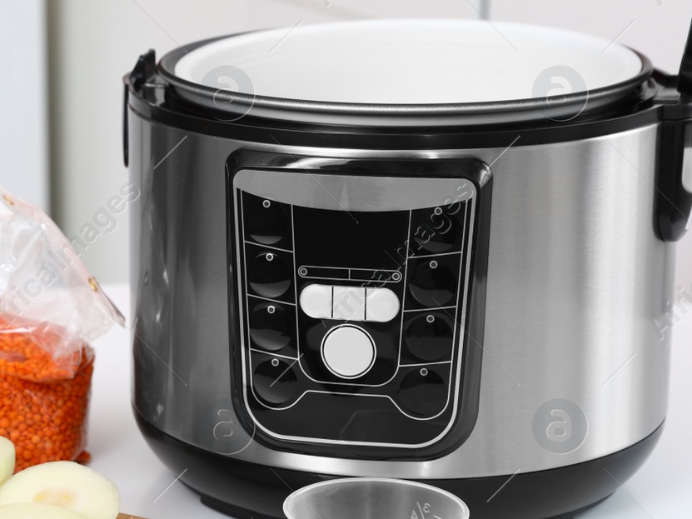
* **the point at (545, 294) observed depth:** 968 mm
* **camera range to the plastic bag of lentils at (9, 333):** 1082 mm
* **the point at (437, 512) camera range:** 973 mm
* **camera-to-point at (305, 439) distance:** 996 mm
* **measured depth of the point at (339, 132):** 950 mm
